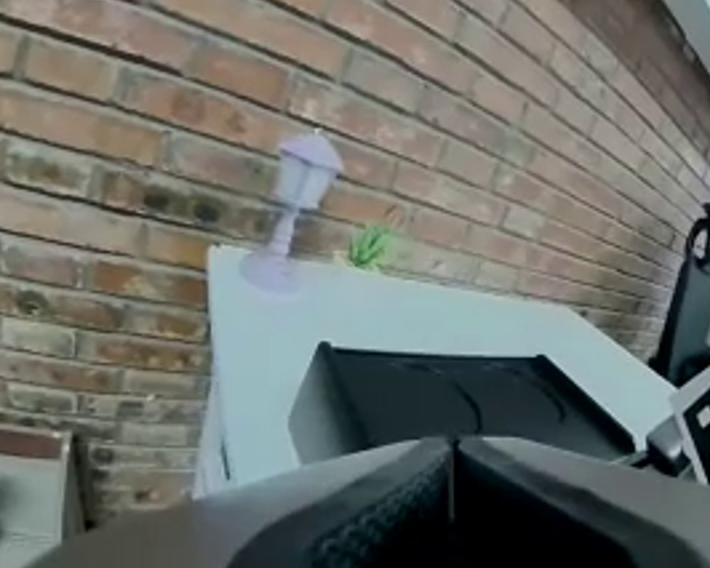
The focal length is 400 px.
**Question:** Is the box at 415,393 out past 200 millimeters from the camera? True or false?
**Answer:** True

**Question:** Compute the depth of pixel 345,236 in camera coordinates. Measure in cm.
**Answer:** About 58.7 centimeters

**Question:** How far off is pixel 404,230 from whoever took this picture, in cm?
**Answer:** About 61.7 centimeters

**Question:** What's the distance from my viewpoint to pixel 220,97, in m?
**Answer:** About 0.439 meters

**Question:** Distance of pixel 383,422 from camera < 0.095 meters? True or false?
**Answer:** False

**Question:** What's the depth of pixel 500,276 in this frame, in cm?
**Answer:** About 74.3 centimeters

